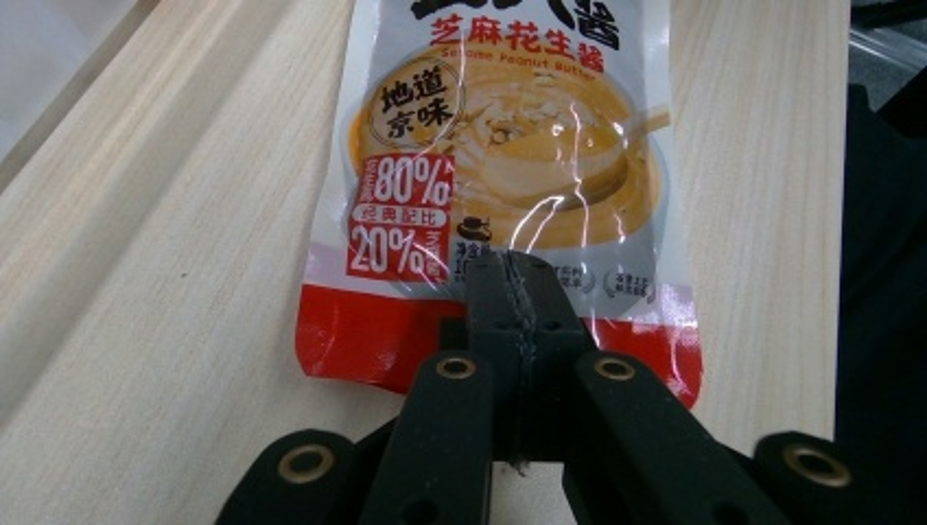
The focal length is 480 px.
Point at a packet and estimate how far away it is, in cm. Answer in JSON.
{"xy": [503, 136], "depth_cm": 10.9}
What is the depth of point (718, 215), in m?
0.132
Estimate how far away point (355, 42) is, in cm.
12.7
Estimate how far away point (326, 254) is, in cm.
10.7
